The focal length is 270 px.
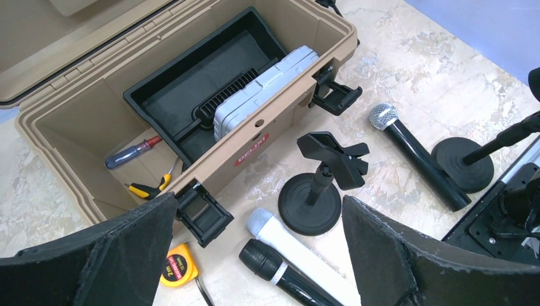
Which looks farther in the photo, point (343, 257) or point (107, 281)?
point (343, 257)

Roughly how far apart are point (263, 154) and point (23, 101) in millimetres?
357

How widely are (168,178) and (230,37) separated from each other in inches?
11.16

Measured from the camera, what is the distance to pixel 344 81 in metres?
0.590

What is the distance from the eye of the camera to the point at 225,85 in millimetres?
504

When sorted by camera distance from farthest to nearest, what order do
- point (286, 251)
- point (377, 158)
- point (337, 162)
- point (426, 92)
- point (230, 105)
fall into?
1. point (426, 92)
2. point (377, 158)
3. point (286, 251)
4. point (230, 105)
5. point (337, 162)

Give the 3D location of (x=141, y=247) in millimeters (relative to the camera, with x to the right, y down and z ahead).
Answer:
(-52, 35, 105)

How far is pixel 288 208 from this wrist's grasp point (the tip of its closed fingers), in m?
0.329

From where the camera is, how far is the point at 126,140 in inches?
19.99

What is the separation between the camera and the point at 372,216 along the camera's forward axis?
10.9 centimetres

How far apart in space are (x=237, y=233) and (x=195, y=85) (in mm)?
274

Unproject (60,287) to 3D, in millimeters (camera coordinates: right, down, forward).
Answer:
(-51, 32, 65)

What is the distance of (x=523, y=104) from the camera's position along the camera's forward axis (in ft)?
1.861

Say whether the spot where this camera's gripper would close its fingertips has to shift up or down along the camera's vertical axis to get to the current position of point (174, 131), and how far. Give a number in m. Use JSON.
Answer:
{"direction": "up", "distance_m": 0.066}

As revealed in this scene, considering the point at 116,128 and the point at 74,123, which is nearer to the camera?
the point at 74,123

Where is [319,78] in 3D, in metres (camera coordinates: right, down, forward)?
(0.066, -0.112, 0.399)

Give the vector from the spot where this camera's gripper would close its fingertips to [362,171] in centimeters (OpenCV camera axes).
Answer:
(9.9, -0.8, 13.6)

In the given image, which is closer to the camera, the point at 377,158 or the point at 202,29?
the point at 202,29

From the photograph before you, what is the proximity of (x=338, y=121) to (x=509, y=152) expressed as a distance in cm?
33.4

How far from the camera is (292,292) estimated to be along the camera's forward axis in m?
0.403

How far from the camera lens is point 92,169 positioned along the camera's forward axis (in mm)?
405

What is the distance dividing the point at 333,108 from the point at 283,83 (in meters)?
0.081

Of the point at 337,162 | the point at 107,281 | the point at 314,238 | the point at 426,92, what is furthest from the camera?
the point at 426,92

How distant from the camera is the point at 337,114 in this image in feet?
1.299

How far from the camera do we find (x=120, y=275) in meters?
0.091

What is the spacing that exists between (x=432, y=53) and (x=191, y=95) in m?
0.543

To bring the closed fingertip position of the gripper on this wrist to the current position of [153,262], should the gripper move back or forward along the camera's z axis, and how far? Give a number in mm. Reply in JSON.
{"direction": "back", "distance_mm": 31}
